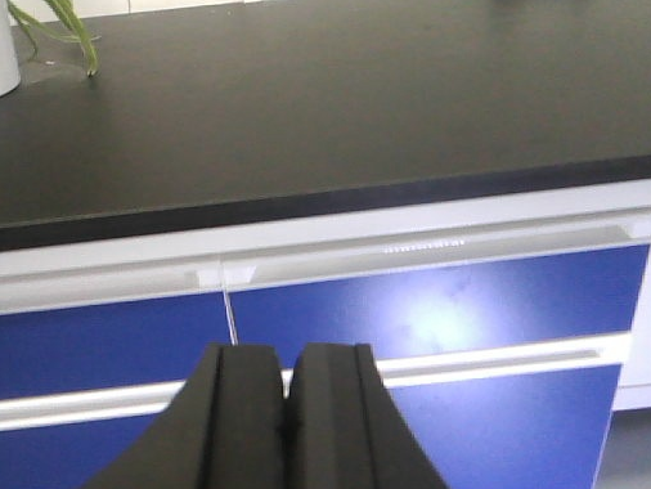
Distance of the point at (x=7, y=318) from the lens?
543 millimetres
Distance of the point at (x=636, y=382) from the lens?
1436 millimetres
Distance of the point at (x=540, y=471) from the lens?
715 millimetres
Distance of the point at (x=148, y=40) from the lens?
877 millimetres
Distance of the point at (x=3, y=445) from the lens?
626 millimetres
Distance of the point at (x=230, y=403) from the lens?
101 millimetres
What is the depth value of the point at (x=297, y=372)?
108 millimetres
